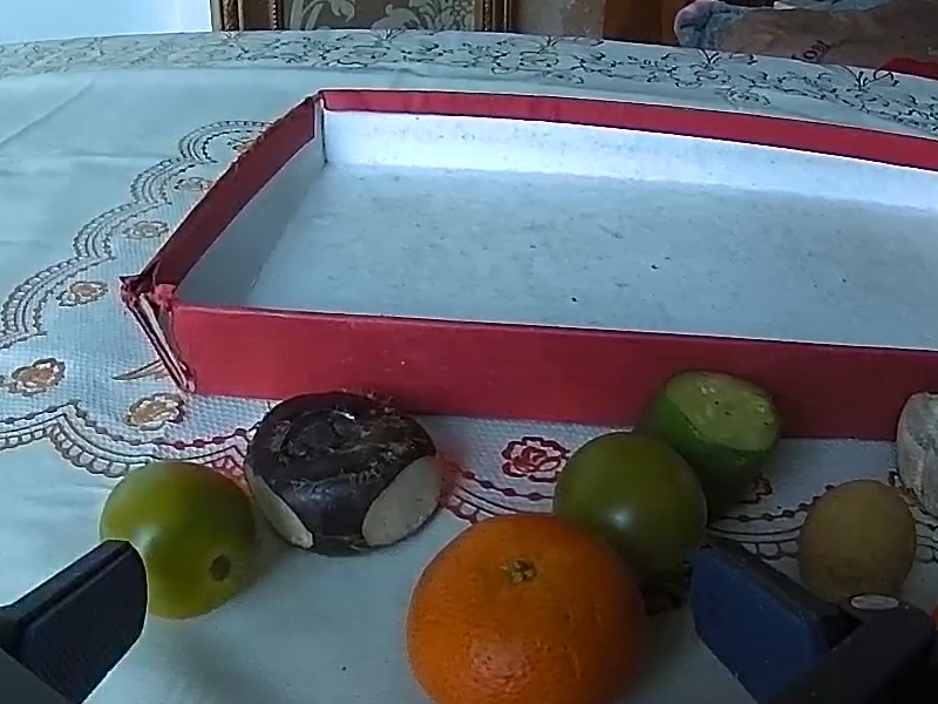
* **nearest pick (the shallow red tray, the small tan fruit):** small tan fruit
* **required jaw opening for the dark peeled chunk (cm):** 4.5
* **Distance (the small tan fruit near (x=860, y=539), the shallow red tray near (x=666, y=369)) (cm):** 6.6
